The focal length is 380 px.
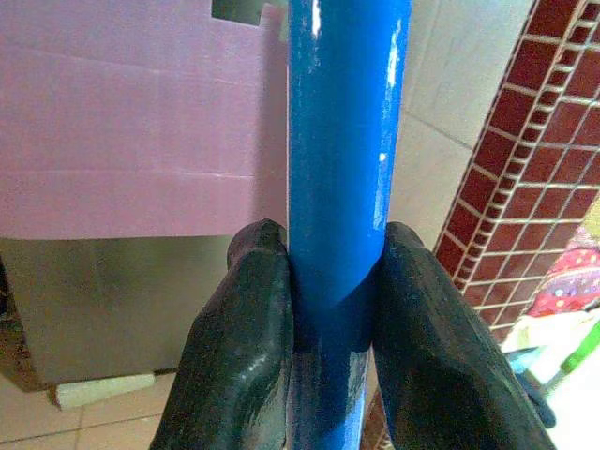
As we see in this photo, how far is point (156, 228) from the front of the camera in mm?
675

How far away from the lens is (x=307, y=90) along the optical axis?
0.063 meters

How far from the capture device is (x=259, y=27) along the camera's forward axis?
1.885 feet

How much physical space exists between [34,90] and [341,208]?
2.051 ft

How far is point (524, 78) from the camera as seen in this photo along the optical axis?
15.61 inches

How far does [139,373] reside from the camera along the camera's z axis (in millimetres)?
860

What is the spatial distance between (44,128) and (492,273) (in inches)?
26.45

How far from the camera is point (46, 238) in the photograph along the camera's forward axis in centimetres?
62.7

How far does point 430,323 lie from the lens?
0.060m

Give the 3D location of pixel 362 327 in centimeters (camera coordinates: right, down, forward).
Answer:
(1.3, 2.4, 7.9)

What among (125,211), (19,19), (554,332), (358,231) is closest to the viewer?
(358,231)

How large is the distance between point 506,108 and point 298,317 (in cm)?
43.4

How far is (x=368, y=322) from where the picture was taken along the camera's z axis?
7.9 cm

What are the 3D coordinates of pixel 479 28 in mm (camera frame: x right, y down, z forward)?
(230, -240, 475)

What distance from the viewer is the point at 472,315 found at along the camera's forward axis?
63 millimetres

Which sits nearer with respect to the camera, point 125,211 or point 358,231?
point 358,231

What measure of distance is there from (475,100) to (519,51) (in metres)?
0.080

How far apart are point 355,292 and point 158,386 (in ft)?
3.345

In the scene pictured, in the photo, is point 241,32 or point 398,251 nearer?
point 398,251

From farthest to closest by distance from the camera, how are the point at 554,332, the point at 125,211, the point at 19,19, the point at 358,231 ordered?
the point at 554,332
the point at 125,211
the point at 19,19
the point at 358,231

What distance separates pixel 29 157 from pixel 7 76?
0.383ft

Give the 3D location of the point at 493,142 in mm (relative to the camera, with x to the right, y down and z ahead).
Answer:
(226, -86, 434)

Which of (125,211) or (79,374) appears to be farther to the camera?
(79,374)
